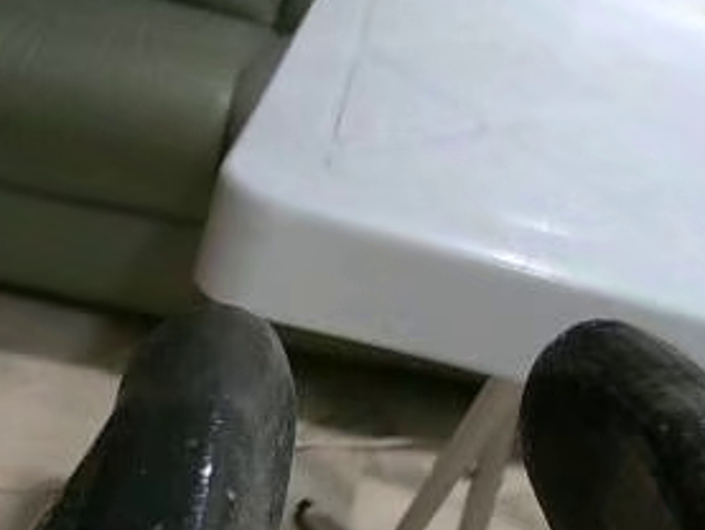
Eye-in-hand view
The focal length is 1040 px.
Is distance camera to the point at (x=609, y=442) smaller than 10 cm? Write 1 for yes and 0 for no.

1

The point at (x=449, y=271) or the point at (x=454, y=179), which one's closer?

point at (x=449, y=271)

Which is closer: the point at (x=678, y=42), the point at (x=696, y=179)?

point at (x=696, y=179)

Please report the distance between the lens and the point at (x=579, y=414). Use cm. No need to be exact. Just the number.

9

